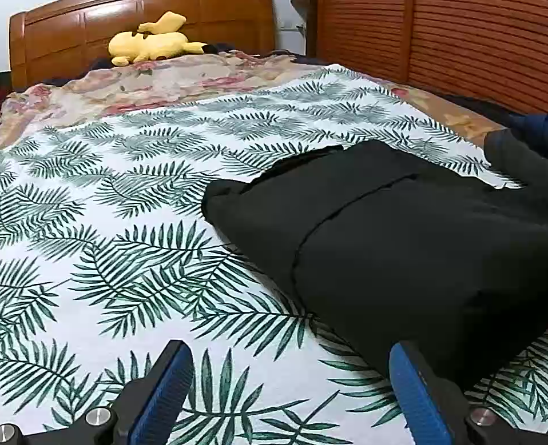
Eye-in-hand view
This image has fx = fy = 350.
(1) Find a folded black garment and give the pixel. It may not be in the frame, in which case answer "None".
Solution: (414, 241)
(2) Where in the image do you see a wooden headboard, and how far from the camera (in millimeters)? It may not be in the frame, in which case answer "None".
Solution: (139, 13), 1431 millimeters
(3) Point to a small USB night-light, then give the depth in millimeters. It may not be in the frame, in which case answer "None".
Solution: None
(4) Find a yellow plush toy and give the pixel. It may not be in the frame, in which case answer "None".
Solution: (154, 44)
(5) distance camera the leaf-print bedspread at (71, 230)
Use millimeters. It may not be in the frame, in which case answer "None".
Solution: 389
